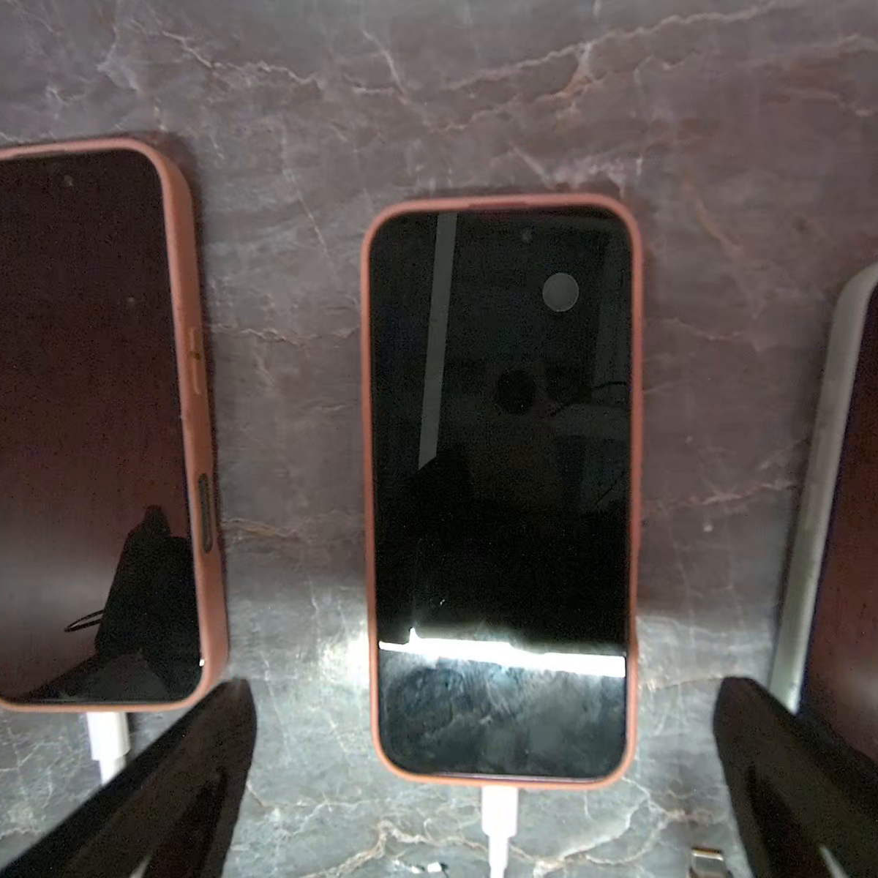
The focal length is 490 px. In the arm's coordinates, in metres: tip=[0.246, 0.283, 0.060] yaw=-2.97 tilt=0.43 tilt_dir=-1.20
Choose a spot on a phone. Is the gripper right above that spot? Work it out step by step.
Phone: pixel (58, 227)
Going straight down, the gripper lands at: (493, 621)
Gap right in the picture ≈ -0.121 m
Gap up in the picture ≈ 0.101 m
Picture right, in the arm's axes = (cos(yaw), sin(yaw)) = (cos(-2.97), sin(-2.97)) = (-0.985, -0.171)
Picture up, in the arm's axes = (-sin(yaw), cos(yaw)) = (0.171, -0.985)
Move = gap right · picture right + gap up · picture up = -0.121 · (-0.985, -0.171) + 0.101 · (0.171, -0.985) = (0.136, -0.079) m
Goal = tip + move = (0.246, 0.283) + (0.136, -0.079) = (0.382, 0.204) m
Length of the move = √(0.136² + (-0.079)²) = 0.157 m
Lined up (within 0.02 m)? 0.157 ≥ 0.02, so no
